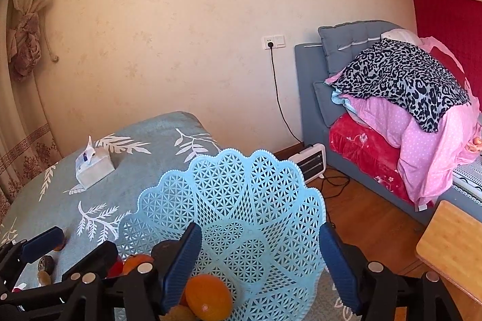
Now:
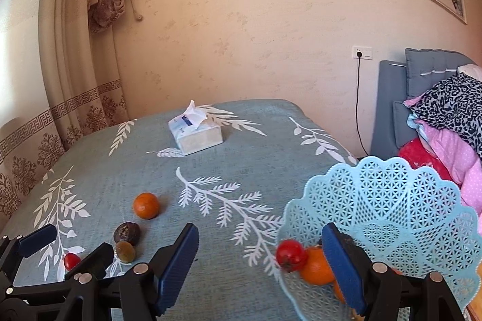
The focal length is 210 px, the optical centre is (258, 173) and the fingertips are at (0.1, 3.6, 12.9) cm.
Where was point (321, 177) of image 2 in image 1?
[152, 188]
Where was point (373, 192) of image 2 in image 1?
[213, 192]
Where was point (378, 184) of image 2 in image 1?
[215, 182]
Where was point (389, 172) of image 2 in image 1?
[223, 167]
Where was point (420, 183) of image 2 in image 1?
[258, 171]
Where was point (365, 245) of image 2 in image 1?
[203, 248]
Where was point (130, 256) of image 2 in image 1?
[47, 281]
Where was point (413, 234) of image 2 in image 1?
[260, 230]
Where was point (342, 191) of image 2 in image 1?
[179, 197]
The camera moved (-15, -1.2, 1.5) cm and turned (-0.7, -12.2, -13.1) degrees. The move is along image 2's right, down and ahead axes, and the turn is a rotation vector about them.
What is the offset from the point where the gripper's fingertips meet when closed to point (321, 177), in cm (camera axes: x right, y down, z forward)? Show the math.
Match in image 1: (152, 188)
Lens distortion: too large to triangulate
Depth ≈ 23.7 cm
Right of the camera ≈ 7.3 cm
Down from the camera ≈ 0.5 cm
Offset = (right, down, depth) - fingertips = (7.3, 0.5, 23.7) - (0.1, 3.6, 12.9) = (7.2, -3.1, 10.8) cm
Between the fingers? no
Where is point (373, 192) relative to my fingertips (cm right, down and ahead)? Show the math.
Match in image 1: (213, 192)
Lens distortion: too large to triangulate
Depth ≈ 23.4 cm
Right of the camera ≈ 14.5 cm
Down from the camera ≈ 2.5 cm
Offset = (right, down, depth) - fingertips = (14.5, 2.5, 23.4) - (0.1, 3.6, 12.9) = (14.4, -1.1, 10.5) cm
Between the fingers? no
